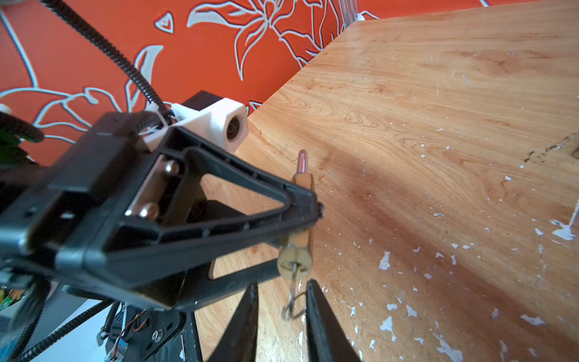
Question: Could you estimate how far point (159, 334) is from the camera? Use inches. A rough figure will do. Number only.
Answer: 11

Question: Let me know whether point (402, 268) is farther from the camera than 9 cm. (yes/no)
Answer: yes

